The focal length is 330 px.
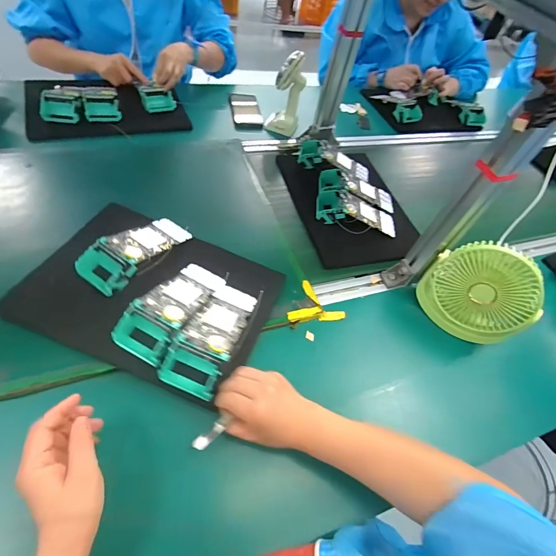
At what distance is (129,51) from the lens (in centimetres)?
96.1

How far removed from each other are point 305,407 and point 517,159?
41.3cm

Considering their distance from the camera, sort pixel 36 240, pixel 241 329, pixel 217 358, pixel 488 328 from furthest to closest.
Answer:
pixel 36 240
pixel 488 328
pixel 241 329
pixel 217 358

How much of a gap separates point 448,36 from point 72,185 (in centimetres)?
133.0

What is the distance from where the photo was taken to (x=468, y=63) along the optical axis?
1239 mm

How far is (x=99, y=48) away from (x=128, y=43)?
0.082m

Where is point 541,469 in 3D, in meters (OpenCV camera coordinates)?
(0.971, 0.706, 1.226)

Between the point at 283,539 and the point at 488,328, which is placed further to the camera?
the point at 488,328

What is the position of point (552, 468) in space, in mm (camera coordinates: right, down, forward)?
(1005, 696, 1215)

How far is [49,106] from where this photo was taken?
73.1 centimetres

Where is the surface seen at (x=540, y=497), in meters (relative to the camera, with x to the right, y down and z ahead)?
(0.924, 0.774, 1.169)

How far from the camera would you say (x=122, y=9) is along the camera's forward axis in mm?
892

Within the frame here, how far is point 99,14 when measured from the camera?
890 millimetres

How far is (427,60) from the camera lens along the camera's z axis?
48.37 inches

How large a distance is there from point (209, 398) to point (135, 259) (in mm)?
230

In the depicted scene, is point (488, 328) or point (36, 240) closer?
point (488, 328)

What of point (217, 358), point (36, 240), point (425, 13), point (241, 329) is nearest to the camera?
point (217, 358)

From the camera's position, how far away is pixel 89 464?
0.318 meters

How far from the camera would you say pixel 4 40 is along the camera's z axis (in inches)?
50.68

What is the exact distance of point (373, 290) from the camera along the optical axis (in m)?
0.624

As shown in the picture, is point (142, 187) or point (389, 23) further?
point (389, 23)

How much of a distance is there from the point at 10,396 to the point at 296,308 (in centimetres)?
39.6

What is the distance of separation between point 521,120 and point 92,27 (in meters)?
1.066
